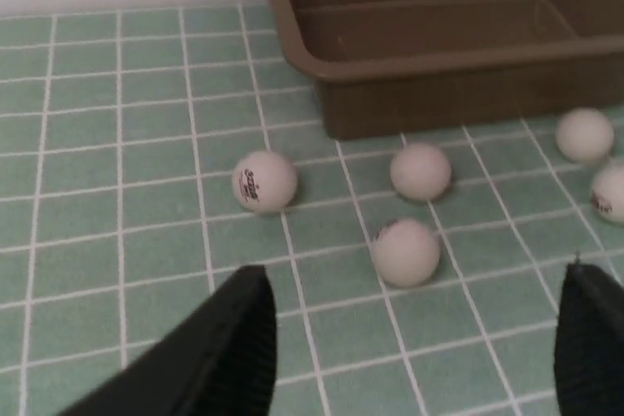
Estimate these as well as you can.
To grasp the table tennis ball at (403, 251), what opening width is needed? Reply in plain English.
The table tennis ball at (403, 251) is roughly 3.8 centimeters across.
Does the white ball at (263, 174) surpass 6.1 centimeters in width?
no
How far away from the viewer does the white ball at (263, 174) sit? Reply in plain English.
The camera sees the white ball at (263, 174) at a depth of 44.0 centimeters.
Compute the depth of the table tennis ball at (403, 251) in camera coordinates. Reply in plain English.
In camera coordinates, the table tennis ball at (403, 251) has a depth of 41.0 centimeters.
